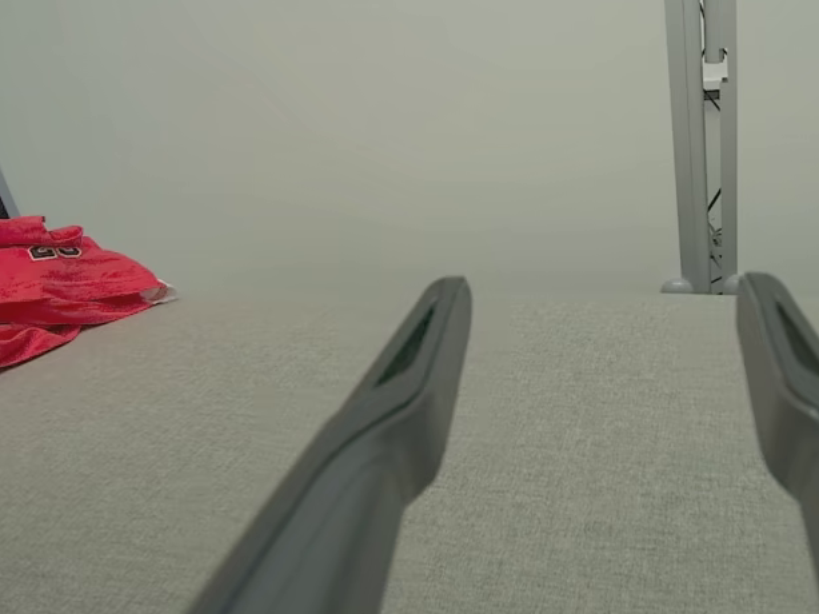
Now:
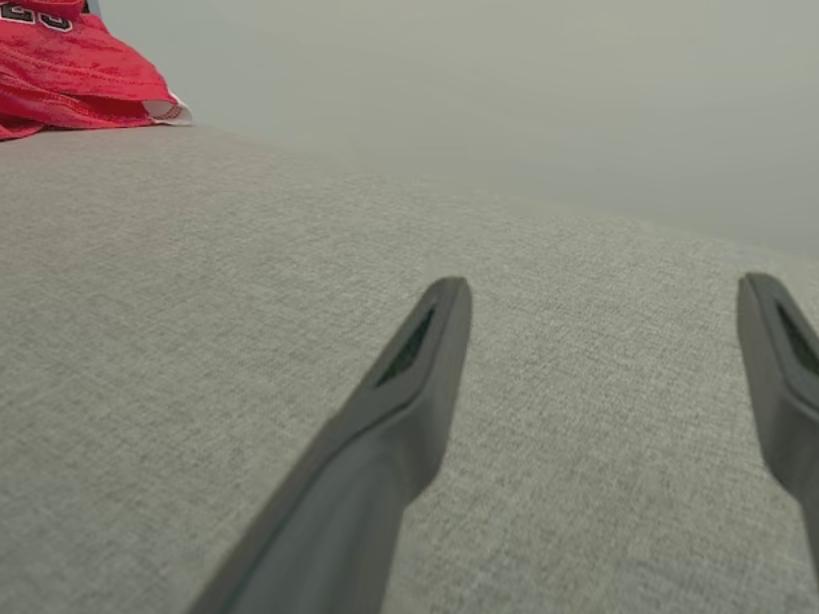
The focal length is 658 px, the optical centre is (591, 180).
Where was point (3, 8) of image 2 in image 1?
[32, 251]
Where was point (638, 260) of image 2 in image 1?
[513, 321]
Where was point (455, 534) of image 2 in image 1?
[450, 455]
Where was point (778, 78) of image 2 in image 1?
[596, 165]
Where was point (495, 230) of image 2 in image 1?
hidden
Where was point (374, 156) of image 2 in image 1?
[302, 282]
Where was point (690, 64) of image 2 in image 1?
[534, 166]
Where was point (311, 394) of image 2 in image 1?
hidden
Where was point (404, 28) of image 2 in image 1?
[310, 178]
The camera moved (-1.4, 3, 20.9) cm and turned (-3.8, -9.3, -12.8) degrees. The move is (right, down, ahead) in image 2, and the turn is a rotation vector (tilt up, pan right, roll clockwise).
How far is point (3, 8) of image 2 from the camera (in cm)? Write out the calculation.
In image 1: (32, 251)
Lens distortion: too large to triangulate
Depth ≈ 36.9 cm
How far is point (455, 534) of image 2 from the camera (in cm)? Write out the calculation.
In image 1: (450, 455)
Lens distortion: small
Corrected for the turn = (450, 455) rotated by (3.8, 9.3, 12.8) degrees = (511, 374)
Shift in y = 374 - 534 = -160 px
Pixels from centre = 374 - 180 = 194 px
Depth = (focal length · move down - pixels from centre · move ahead) / shift = (658 · 3 - 194 · 20.9) / (-160) = (1974 - 4054.6) / (-160) = -2080.6 / (-160) = 13.0 cm
